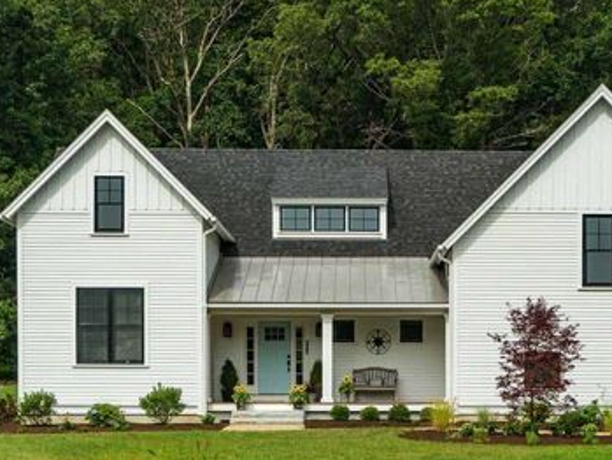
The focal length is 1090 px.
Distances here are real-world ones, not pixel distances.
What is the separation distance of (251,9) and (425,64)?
1293 centimetres

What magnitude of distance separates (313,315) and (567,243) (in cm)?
686

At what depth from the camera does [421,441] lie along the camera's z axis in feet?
67.5

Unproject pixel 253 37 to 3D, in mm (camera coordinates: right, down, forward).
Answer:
(-2701, -9887, 56309)

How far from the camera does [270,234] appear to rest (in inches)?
1192

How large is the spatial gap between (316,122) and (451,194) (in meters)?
20.4

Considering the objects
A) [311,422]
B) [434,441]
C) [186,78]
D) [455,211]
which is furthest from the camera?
[186,78]

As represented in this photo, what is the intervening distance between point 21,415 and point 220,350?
18.7 feet

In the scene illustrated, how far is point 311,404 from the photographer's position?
26822 mm

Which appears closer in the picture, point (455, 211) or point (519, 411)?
point (519, 411)

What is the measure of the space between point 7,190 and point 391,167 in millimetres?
14163

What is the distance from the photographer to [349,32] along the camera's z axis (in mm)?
50261

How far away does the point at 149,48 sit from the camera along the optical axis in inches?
2186

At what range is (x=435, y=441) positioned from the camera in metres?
20.6

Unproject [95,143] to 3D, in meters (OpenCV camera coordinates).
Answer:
(-5.08, -2.10, 26.59)

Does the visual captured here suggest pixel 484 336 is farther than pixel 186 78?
No

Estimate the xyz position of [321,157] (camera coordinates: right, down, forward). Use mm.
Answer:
(470, -2156, 32302)

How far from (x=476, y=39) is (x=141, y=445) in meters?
32.3

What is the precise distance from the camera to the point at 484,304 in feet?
85.9

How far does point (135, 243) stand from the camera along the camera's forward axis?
2666 centimetres

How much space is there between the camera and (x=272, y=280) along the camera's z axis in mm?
28365

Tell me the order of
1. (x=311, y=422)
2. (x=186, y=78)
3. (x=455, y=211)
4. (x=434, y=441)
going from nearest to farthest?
(x=434, y=441)
(x=311, y=422)
(x=455, y=211)
(x=186, y=78)
